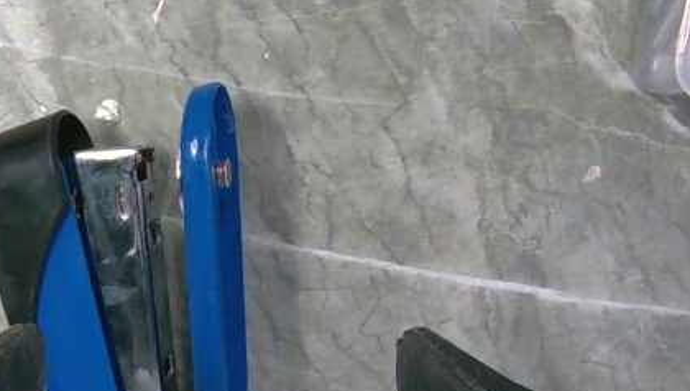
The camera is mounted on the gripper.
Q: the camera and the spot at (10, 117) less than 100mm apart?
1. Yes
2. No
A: 2
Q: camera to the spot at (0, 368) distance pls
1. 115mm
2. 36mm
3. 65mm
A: 1
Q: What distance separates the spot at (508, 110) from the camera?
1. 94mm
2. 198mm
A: 2
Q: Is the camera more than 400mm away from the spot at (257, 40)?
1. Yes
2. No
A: 2
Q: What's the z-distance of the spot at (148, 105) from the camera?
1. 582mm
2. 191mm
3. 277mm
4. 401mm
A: 2
